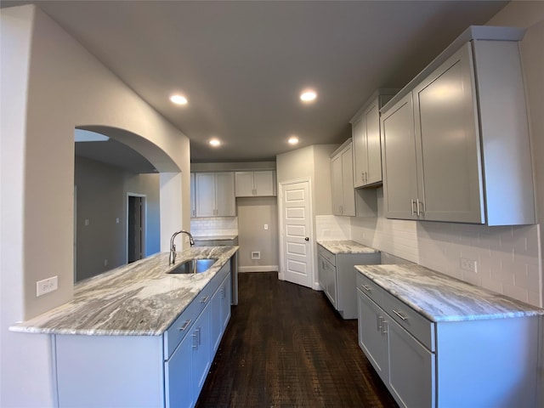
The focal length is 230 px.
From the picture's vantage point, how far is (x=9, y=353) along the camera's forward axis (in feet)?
4.07

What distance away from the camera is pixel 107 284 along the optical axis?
1.85 meters

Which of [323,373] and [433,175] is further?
[323,373]

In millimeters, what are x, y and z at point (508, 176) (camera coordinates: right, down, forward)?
(1291, -151, 1257)

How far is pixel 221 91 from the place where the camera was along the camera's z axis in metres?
2.27

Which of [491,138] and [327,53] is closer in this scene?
[491,138]

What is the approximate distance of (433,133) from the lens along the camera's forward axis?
5.13 ft

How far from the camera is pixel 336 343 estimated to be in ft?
8.31

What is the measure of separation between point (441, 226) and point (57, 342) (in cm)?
276

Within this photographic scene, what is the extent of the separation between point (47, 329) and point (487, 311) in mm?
2303

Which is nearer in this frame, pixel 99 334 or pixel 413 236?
pixel 99 334

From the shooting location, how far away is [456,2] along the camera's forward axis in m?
1.35

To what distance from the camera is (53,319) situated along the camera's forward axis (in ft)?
4.14

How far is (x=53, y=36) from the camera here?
1433 mm

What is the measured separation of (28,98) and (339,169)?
338cm

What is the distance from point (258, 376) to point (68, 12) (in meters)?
2.97

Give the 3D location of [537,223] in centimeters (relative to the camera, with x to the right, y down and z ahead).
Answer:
(144, 10, 125)

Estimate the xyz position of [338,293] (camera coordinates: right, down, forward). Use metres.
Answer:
(0.90, 1.21, 3.10)

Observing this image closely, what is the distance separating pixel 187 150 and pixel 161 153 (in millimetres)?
756

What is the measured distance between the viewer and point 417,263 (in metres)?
2.27

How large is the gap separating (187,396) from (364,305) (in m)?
1.56

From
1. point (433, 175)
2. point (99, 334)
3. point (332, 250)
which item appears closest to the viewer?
point (99, 334)

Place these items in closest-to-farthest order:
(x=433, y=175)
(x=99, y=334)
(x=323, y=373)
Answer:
(x=99, y=334), (x=433, y=175), (x=323, y=373)
